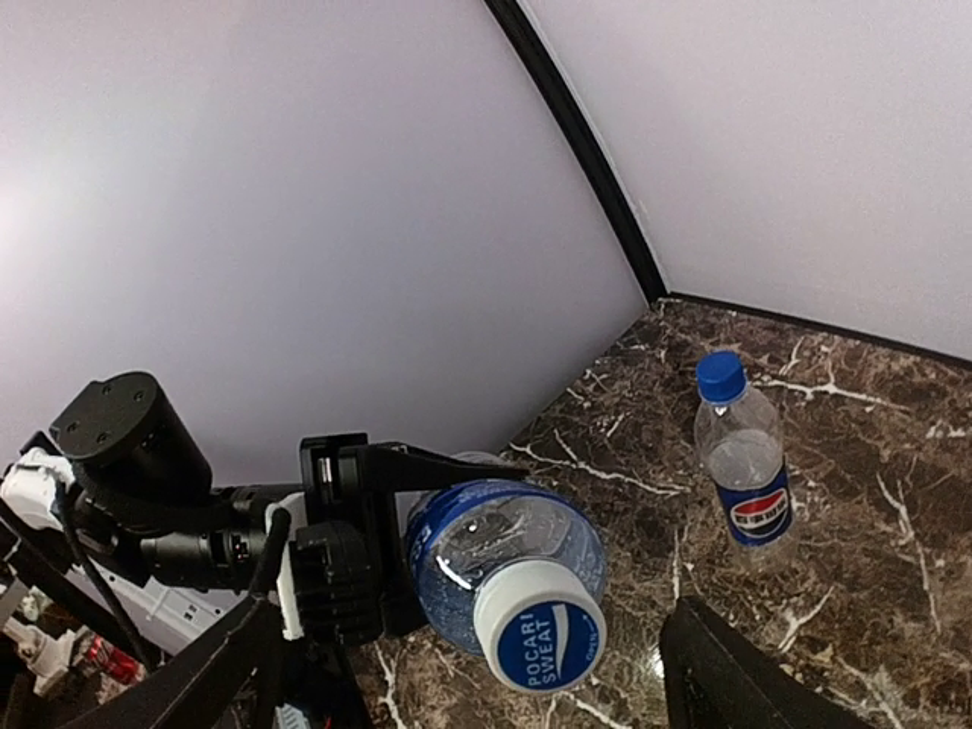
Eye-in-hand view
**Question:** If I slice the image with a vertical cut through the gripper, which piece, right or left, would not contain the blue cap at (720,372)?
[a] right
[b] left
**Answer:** b

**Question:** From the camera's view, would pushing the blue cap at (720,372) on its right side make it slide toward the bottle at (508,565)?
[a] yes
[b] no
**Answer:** a

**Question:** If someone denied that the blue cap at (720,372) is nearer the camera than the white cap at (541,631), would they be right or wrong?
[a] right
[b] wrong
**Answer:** a

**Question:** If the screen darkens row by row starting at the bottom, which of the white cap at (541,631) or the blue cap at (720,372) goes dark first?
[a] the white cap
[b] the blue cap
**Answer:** a

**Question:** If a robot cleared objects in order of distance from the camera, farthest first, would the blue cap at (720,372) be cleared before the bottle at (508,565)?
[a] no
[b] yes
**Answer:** b

